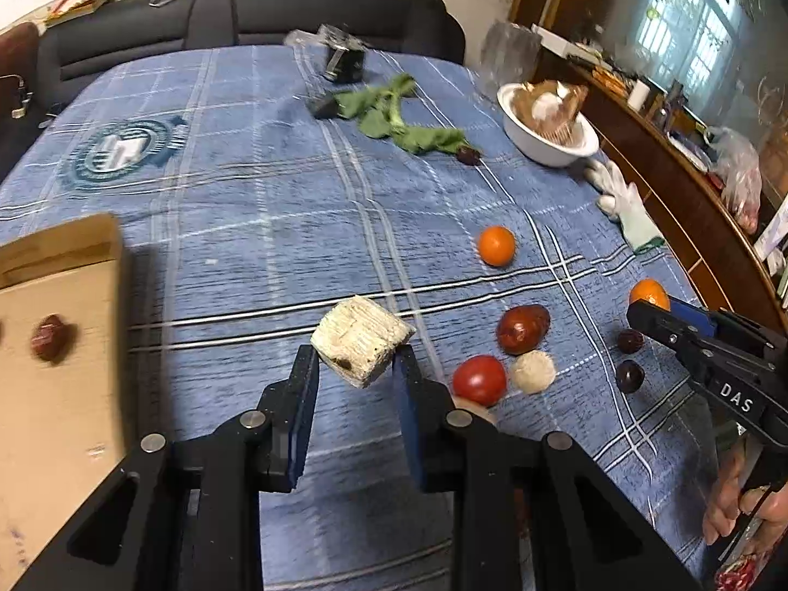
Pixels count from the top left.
grip width for the pale chunk at <358, 334> ... 0.03m
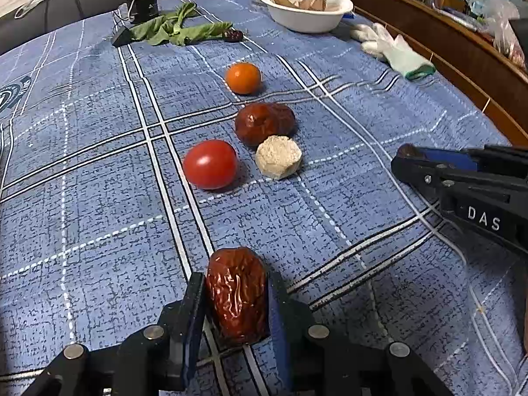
grip width for the shiny red tomato at <209, 165> ... 0.03m
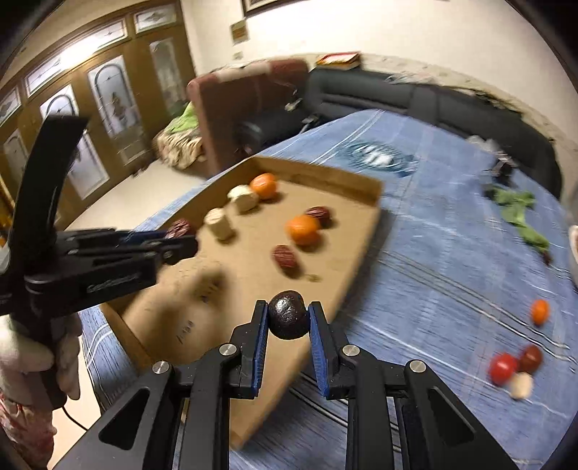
grip width for the round orange at <263, 185> ... 0.03m
